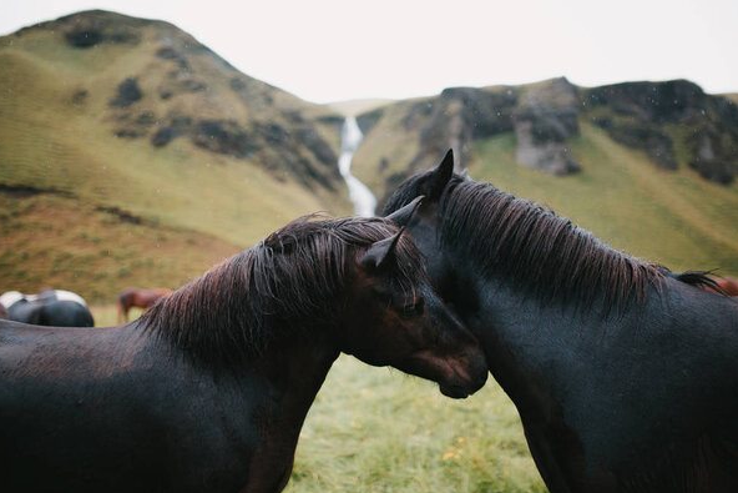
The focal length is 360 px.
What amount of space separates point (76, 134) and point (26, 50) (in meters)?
10.7

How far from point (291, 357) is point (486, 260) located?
137 cm

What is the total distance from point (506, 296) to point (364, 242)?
3.23 ft

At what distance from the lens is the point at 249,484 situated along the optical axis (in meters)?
1.87

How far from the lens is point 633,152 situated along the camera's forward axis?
2860 cm

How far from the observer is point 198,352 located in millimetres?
1946

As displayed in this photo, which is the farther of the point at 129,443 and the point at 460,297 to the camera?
the point at 460,297

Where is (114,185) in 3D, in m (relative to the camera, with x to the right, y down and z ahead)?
(-23.38, -5.59, 33.10)

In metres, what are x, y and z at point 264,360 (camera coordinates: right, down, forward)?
(-0.58, 0.63, 2.01)

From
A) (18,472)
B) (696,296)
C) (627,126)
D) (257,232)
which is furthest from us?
(257,232)

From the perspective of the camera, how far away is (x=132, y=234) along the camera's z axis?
94.0 ft

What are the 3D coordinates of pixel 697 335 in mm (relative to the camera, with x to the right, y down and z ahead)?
(1739, 469, 1927)

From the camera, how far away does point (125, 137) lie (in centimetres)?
4309

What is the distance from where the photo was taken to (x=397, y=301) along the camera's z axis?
2.10m

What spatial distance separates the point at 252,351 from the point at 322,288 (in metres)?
0.51

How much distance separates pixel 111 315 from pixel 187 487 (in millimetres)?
20363

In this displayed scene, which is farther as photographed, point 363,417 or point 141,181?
point 141,181

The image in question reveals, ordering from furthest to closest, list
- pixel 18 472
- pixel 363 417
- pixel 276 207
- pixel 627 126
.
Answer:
pixel 276 207, pixel 627 126, pixel 363 417, pixel 18 472

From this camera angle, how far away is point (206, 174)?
173 feet

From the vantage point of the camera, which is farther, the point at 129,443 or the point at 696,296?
the point at 696,296

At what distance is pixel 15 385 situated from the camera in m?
1.63

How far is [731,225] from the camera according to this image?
21.7ft

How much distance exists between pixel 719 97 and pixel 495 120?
184 ft
